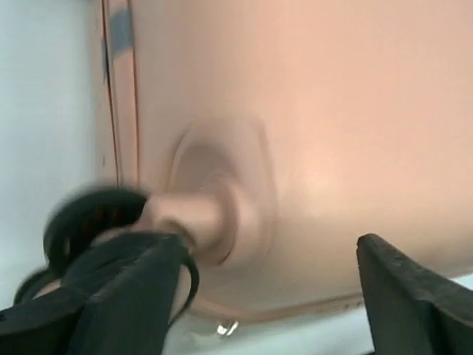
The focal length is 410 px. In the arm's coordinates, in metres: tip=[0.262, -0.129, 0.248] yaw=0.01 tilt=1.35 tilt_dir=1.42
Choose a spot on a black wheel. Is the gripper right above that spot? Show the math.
Black wheel: pixel (102, 209)
Where the gripper would land: (236, 253)
Offset right in the picture ≈ -0.045 m
Offset up in the picture ≈ 0.024 m
Picture right, in the arm's axes = (cos(yaw), sin(yaw)) = (cos(0.01), sin(0.01)) = (1.000, 0.010)
Picture up, in the arm's axes = (-sin(yaw), cos(yaw)) = (-0.010, 1.000)
Move = offset right × picture right + offset up × picture up = -0.045 × (1.000, 0.010) + 0.024 × (-0.010, 1.000) = (-0.045, 0.024) m
Target = tip + move = (0.262, -0.129) + (-0.045, 0.024) = (0.217, -0.105) m
Length of the move = √((-0.045)² + 0.024²) = 0.051 m
Lined up (within 0.02 m)? 0.051 ≥ 0.02, so no
